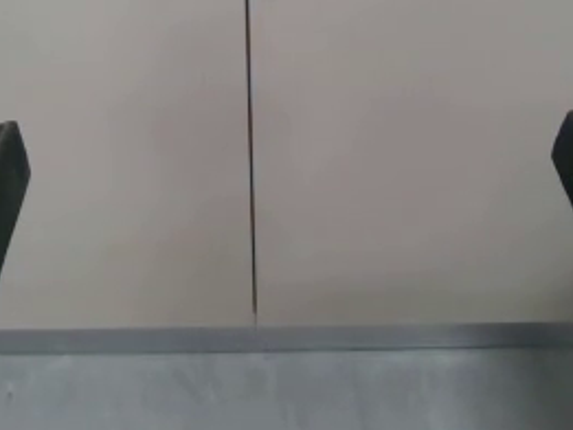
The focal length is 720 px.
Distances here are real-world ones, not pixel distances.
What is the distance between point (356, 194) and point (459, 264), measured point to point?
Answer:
Taking depth into account, point (356, 194) and point (459, 264) are 15.1 centimetres apart.
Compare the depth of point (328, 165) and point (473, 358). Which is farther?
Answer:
In terms of distance to the camera, between point (328, 165) and point (473, 358) the larger belongs to point (473, 358).
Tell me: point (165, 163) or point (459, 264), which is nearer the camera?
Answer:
Comparing point (165, 163) and point (459, 264), the smaller distance from the camera belongs to point (165, 163).
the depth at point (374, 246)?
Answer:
The z-distance from the camera to point (374, 246) is 73.6 centimetres.
